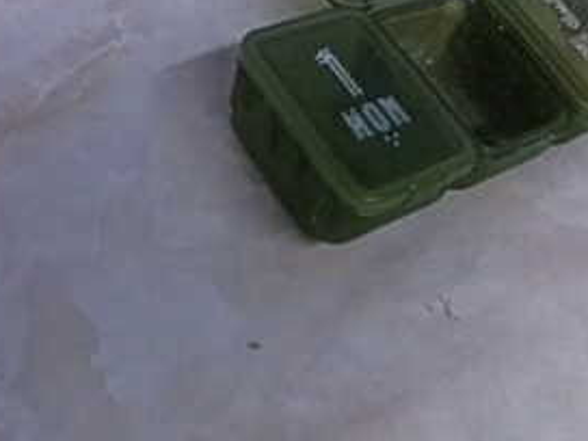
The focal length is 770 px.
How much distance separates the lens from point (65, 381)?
0.386 ft

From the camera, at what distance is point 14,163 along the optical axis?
137mm

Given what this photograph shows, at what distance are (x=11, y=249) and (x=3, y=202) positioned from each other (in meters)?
0.01

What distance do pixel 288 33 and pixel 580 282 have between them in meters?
0.08

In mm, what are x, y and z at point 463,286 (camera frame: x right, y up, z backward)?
(32, -12, -143)

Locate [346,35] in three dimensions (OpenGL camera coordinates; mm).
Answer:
(10, 34, -137)

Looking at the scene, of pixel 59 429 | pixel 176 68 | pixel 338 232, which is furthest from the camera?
pixel 176 68

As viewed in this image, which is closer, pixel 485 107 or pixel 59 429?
pixel 59 429

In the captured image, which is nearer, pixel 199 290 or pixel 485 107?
pixel 199 290

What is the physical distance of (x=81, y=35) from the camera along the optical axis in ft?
0.52

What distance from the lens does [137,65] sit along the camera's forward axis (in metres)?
0.16

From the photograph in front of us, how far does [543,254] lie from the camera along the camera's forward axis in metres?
0.15

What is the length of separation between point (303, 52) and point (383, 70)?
0.047ft

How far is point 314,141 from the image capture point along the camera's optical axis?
0.12 metres

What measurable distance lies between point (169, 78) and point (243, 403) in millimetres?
70

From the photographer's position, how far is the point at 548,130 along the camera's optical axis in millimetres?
149

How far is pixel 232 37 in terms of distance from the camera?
0.543 feet

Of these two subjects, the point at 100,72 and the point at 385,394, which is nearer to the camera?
the point at 385,394

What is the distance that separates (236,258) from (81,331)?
0.101 ft

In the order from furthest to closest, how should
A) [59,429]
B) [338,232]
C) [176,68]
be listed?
[176,68] > [338,232] > [59,429]

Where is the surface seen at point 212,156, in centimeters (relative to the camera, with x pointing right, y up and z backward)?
(-1.6, 1.2, -14.7)

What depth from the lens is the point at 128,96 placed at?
15.1cm
